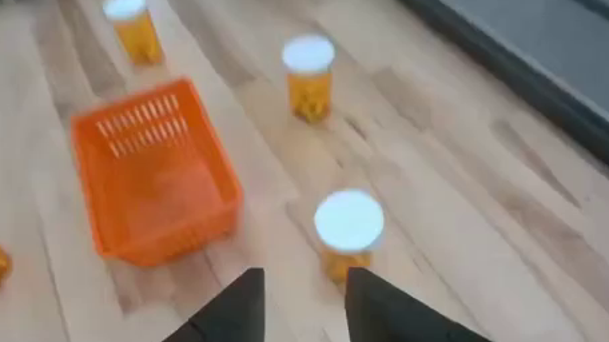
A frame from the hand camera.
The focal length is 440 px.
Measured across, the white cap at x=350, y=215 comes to 4.5 centimeters.
